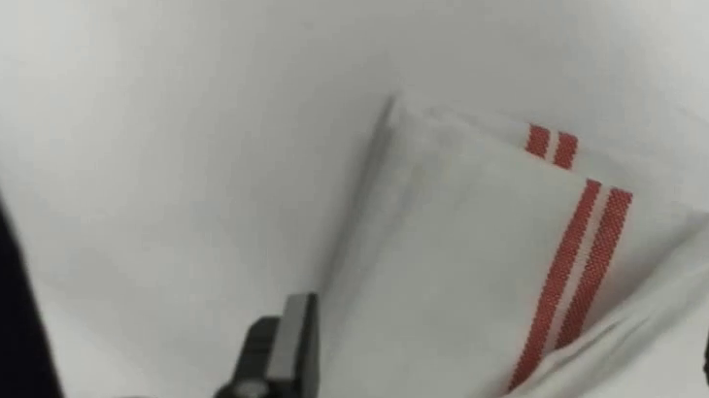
The white red-striped cloth towel @ (x=492, y=279) appears at a camera distance of 30.7 centimeters.
Point (x=457, y=282) appears at a camera distance of 30.5 centimeters.
Point (x=610, y=200) appears at a camera distance of 31.0 centimeters.
Point (x=240, y=204) appears at a camera distance of 31.7 centimeters.
Point (x=619, y=44) appears at a camera distance of 32.2 centimeters.
